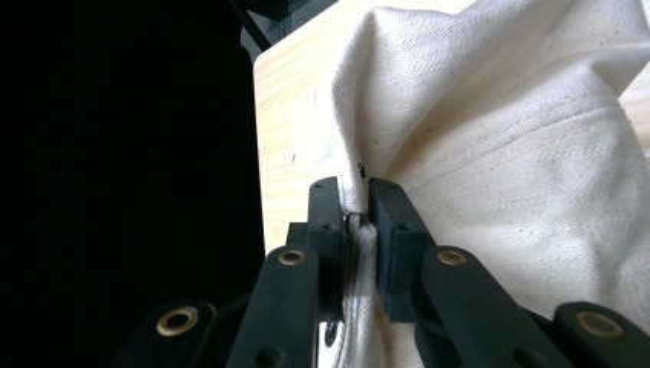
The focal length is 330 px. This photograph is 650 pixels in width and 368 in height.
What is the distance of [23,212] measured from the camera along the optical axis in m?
0.59

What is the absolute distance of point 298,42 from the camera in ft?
1.96

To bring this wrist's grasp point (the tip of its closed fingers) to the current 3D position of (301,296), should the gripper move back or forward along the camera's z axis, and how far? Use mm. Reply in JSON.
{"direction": "back", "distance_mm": 53}

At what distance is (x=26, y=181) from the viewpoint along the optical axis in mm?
600

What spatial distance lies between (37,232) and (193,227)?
0.927 ft

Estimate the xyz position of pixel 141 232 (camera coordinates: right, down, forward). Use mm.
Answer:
(-393, 105, 713)

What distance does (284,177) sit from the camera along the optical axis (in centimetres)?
63.3

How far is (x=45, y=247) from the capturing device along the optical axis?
23.86 inches

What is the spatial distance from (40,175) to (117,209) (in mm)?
140

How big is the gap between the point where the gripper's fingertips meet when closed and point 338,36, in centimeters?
47.7

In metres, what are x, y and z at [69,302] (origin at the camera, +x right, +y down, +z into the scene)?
(-0.478, 0.224, 0.621)

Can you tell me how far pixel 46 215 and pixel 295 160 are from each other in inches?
18.58

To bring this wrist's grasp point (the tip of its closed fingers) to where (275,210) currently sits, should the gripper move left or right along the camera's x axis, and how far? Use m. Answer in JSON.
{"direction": "left", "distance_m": 0.107}

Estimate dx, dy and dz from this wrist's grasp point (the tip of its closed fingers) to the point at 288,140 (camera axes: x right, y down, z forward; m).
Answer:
(-0.075, -0.087, 0.508)

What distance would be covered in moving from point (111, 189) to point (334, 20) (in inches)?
21.83

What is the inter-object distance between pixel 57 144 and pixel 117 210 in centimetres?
16.4

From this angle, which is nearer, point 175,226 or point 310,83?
point 310,83

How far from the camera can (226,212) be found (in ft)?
2.76

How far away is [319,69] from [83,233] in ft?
1.81

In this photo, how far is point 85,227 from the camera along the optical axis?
64.9 cm

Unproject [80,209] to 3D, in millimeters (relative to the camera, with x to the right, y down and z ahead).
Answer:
(-478, 50, 648)

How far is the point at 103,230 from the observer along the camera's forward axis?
0.67 metres

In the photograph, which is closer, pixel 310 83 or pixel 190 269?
pixel 310 83

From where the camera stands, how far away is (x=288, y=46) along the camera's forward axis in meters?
0.62
